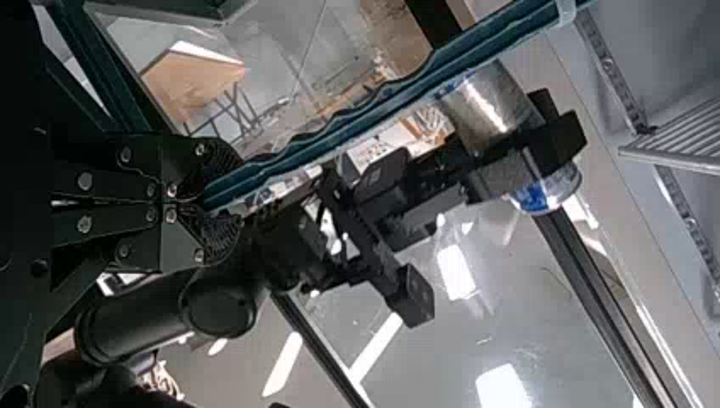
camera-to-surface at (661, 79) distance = 42.5 cm.
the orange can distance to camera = Not found.
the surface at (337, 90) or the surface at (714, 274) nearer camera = The surface at (714, 274).
